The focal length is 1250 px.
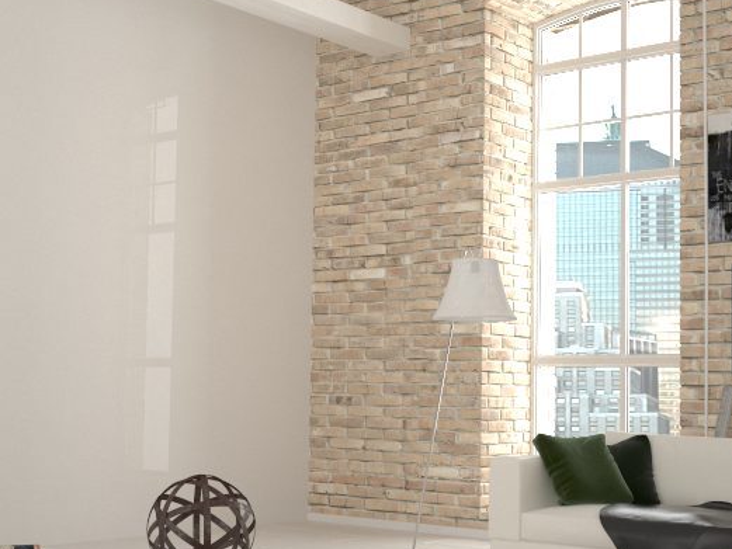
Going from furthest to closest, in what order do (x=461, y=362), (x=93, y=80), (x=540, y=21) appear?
(x=540, y=21), (x=461, y=362), (x=93, y=80)

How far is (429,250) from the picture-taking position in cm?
902

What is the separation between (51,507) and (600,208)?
4.30 m

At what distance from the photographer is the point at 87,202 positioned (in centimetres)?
798

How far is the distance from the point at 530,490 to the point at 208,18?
449 cm

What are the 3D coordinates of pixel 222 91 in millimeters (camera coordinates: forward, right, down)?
(9003, -1033, -1309)

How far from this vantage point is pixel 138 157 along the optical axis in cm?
833

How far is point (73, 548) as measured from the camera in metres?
7.48

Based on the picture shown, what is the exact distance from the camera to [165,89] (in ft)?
28.1

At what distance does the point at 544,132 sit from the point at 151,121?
2.90m

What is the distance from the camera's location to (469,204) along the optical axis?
8832mm

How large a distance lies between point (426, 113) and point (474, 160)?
57 cm

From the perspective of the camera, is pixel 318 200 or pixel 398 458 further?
pixel 318 200

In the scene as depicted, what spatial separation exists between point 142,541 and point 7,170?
8.15 ft

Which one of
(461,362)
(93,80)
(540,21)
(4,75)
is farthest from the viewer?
(540,21)

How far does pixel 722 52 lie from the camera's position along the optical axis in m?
7.79

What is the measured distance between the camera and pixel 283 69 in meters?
9.53

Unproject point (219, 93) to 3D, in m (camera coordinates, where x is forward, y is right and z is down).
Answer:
(8.98, -1.05, -1.30)

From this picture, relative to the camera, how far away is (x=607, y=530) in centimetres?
565

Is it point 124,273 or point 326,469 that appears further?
point 326,469

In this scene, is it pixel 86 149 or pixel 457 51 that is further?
pixel 457 51

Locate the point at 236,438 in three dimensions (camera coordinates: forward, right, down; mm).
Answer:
(8936, -932, 1182)

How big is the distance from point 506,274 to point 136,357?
105 inches
